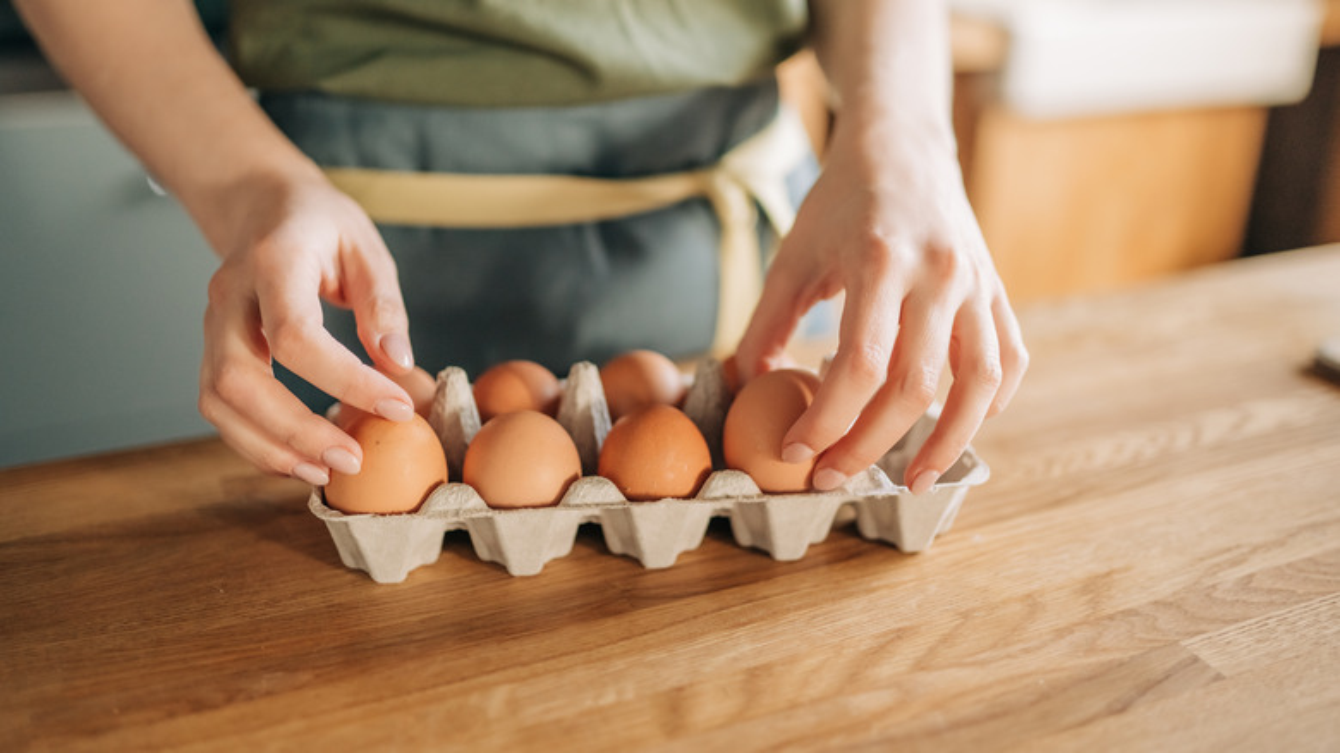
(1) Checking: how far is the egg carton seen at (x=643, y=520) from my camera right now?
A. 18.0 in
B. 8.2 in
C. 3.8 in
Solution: A. 18.0 in
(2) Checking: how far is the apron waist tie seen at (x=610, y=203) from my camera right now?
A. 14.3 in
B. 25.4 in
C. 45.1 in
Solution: B. 25.4 in
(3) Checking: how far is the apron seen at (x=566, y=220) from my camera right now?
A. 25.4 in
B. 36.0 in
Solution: A. 25.4 in
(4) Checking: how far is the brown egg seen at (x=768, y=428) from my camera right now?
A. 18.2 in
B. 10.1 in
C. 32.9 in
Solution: A. 18.2 in
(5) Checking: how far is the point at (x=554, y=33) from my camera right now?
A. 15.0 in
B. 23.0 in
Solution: B. 23.0 in
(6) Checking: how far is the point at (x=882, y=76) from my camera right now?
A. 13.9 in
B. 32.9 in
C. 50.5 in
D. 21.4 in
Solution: D. 21.4 in
